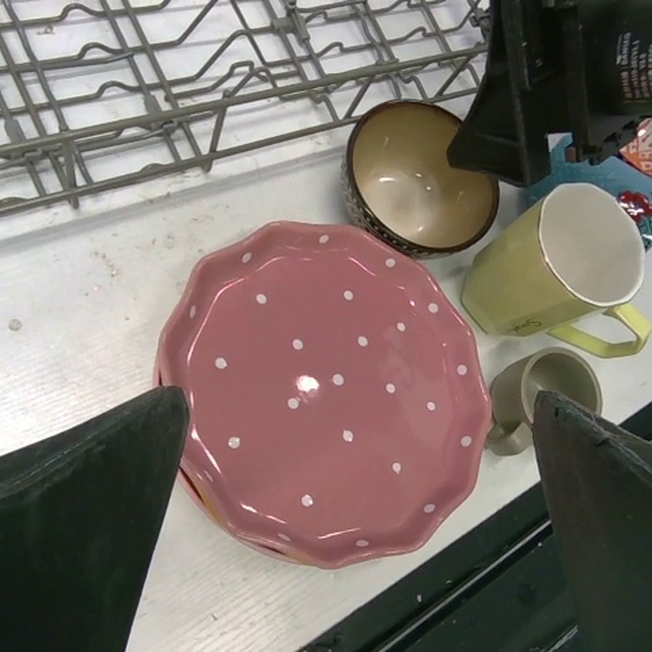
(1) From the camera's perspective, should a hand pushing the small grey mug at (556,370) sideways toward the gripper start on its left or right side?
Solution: right
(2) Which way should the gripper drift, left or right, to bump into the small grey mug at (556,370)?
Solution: right
